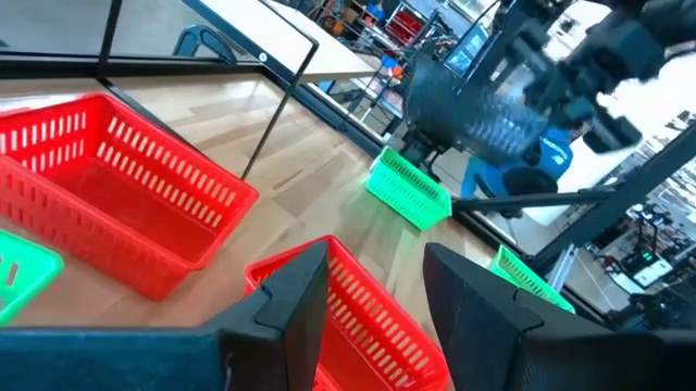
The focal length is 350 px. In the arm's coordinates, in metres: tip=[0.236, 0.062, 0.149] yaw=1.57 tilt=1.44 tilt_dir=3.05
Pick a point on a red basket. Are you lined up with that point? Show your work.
Red basket: pixel (110, 189)
Going straight down, the gripper lands: below the image
Error right in the image ≈ -0.139 m
Error up in the image ≈ 0.169 m
Image right, in the arm's axes = (cos(yaw), sin(yaw)) = (cos(1.57), sin(1.57)) = (0.001, 1.000)
Image up, in the arm's axes = (-sin(yaw), cos(yaw)) = (-1.000, 0.001)
Move = error right × image right + error up × image up = -0.139 × (0.001, 1.000) + 0.169 × (-1.000, 0.001) = (-0.169, -0.139) m
Target = tip + move = (0.236, 0.062) + (-0.169, -0.139) = (0.067, -0.077) m
Length of the move = √((-0.169)² + (-0.139)²) = 0.219 m
Lined up (within 0.02 m)? 0.219 ≥ 0.02, so no
